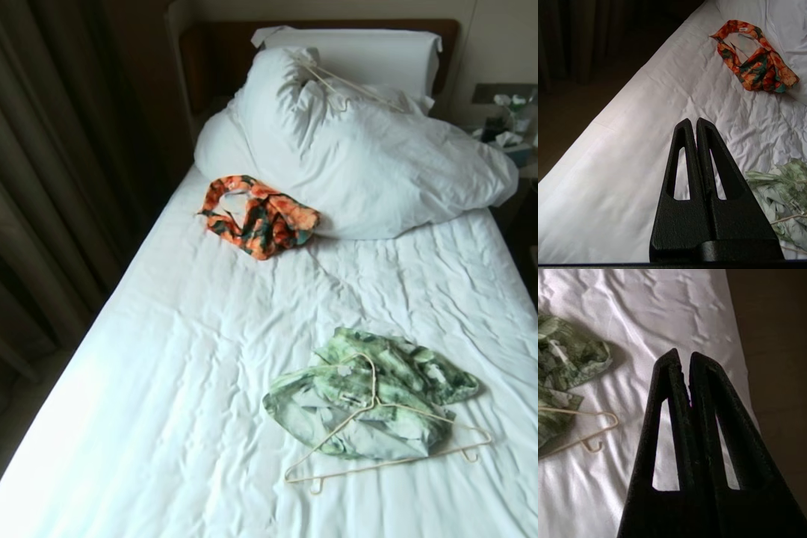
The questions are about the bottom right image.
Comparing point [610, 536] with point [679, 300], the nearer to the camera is point [610, 536].
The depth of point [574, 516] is 62cm.
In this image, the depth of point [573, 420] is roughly 66cm.
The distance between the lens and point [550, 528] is 62cm.
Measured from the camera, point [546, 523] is 62cm away.
